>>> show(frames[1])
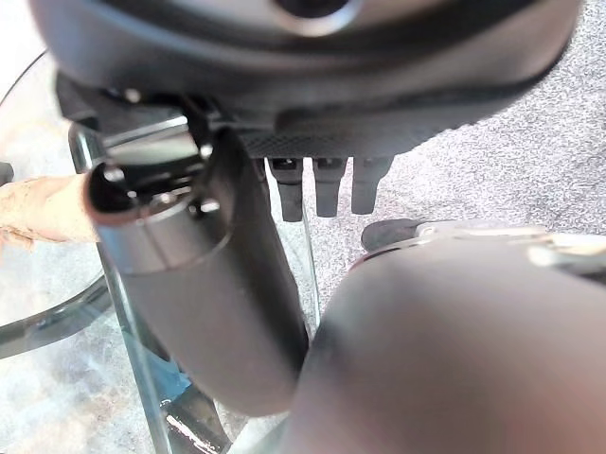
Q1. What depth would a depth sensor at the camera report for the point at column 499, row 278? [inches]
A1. 3.7

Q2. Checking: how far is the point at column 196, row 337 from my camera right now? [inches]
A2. 2.5

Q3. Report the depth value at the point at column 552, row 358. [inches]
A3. 2.4

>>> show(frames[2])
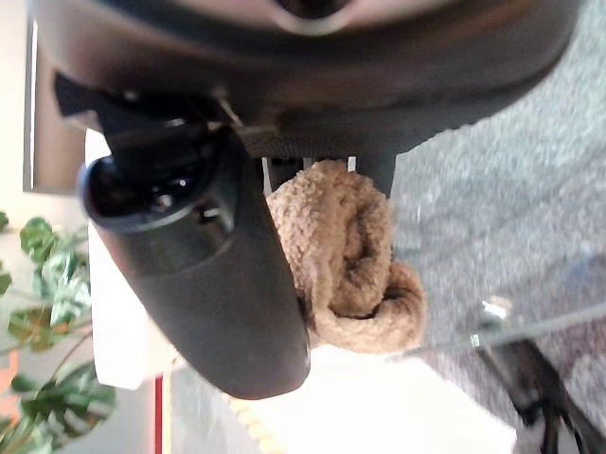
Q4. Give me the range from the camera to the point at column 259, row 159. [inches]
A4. 3.1

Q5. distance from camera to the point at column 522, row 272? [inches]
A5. 15.5

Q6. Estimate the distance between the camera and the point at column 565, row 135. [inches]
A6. 14.3

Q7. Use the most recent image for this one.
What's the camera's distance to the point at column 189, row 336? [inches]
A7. 2.6

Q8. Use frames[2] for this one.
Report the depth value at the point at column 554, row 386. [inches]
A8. 14.1

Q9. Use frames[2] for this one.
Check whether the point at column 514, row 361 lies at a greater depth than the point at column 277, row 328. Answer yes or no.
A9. Yes.

